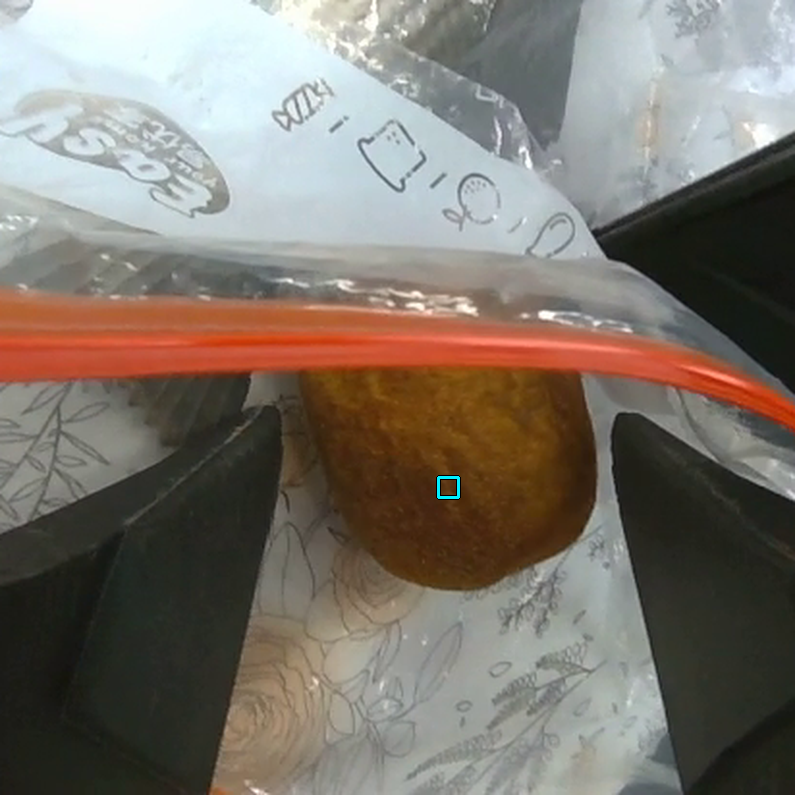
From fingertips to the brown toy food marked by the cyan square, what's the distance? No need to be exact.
roughly 22 millimetres
